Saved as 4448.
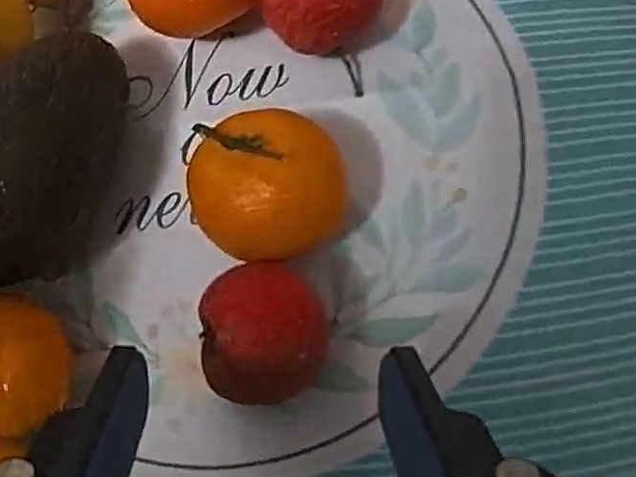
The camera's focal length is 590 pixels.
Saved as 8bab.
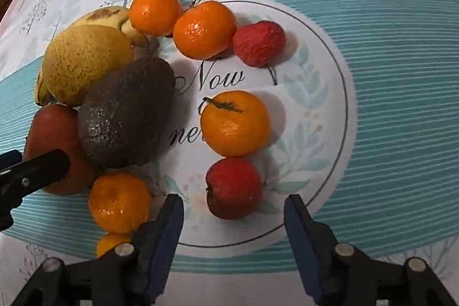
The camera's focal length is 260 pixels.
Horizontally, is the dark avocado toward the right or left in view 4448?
Left
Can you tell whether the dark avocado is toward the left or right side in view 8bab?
Left
